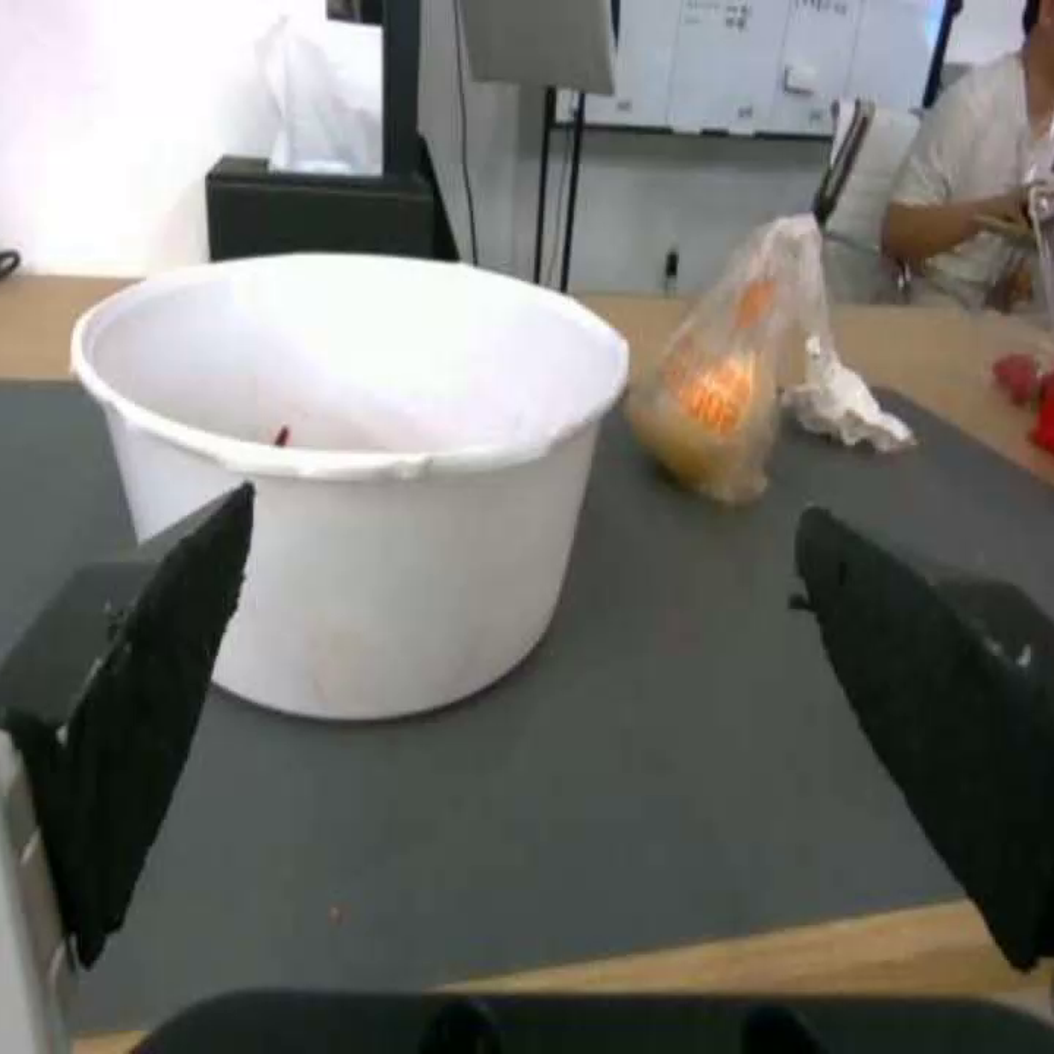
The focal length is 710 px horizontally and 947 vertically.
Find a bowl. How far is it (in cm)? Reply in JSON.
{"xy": [353, 467], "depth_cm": 22.4}
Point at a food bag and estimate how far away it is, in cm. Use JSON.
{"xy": [723, 388], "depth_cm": 41.4}
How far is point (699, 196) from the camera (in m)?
3.065
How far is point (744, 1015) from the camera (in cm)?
5.3
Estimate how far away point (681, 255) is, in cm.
313.9
